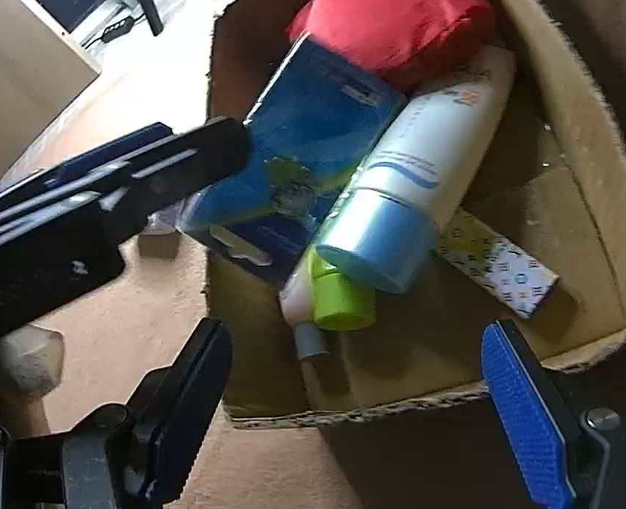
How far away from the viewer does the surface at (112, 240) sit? It's roughly 9.6 cm from the lens.
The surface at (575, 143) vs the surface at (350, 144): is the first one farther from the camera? no
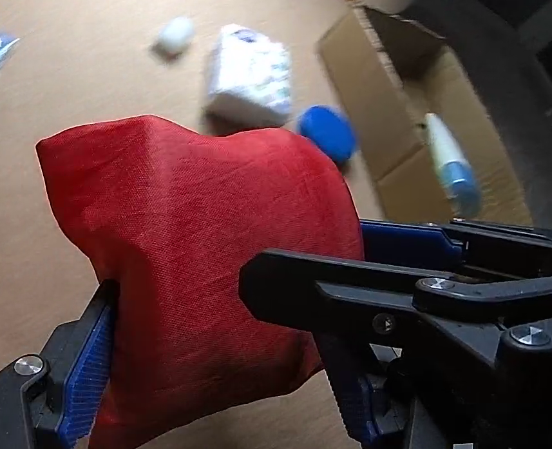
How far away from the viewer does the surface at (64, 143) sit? It's roughly 10.1 cm from the lens.
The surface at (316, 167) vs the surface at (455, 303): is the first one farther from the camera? yes
